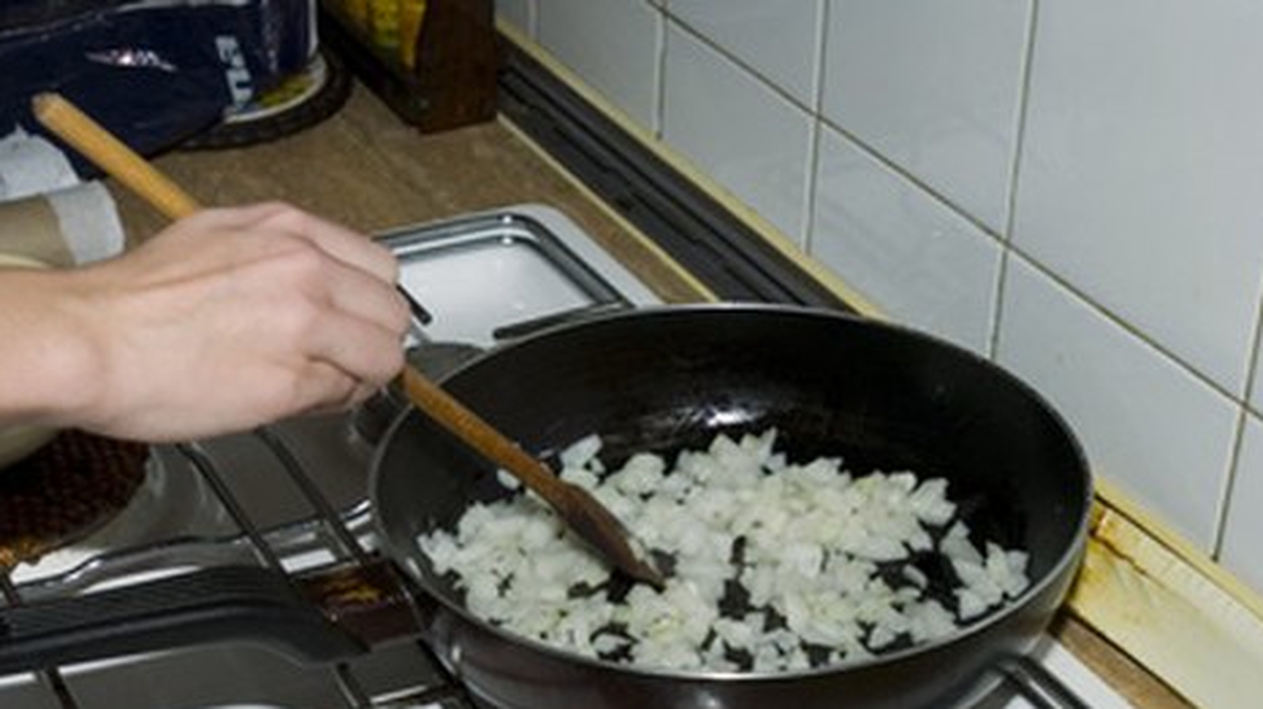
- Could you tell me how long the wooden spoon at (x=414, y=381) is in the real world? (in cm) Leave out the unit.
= 29
